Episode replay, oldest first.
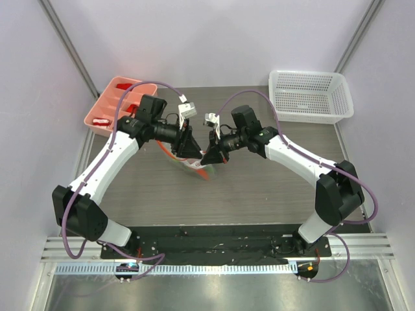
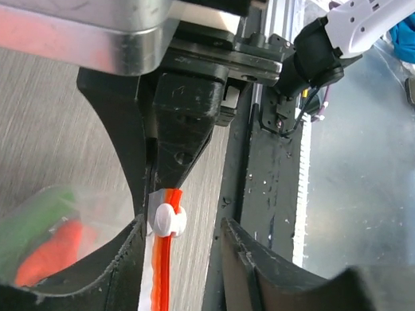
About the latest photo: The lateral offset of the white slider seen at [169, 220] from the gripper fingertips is 0.7cm to the left.
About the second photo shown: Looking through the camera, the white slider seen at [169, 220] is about 14.1cm away.
